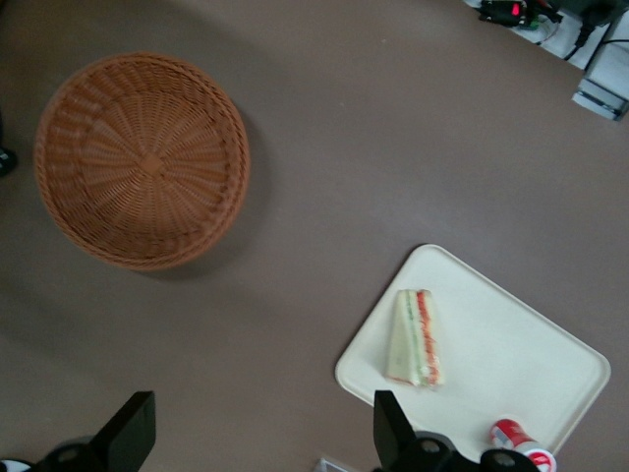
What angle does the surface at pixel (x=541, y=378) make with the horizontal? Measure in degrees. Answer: 0
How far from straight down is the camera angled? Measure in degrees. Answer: 3
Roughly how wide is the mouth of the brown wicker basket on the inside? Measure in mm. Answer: 272
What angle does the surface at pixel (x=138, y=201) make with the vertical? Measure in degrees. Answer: 88
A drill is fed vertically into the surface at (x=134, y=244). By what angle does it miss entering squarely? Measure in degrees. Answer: 50
